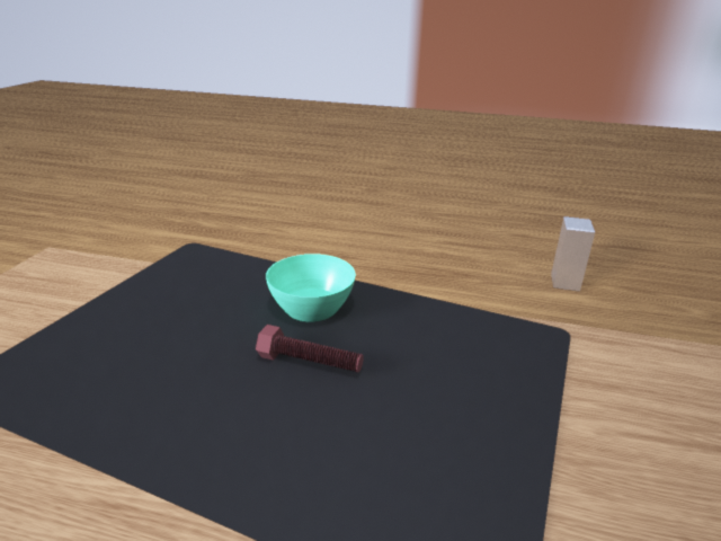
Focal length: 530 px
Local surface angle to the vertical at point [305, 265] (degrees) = 19
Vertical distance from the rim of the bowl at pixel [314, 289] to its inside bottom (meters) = 0.041
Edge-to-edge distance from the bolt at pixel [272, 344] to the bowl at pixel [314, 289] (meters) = 0.038
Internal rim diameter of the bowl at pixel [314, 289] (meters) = 0.105
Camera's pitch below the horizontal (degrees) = 29
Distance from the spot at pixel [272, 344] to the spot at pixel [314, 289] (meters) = 0.147
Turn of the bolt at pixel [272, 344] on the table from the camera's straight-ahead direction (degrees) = 72
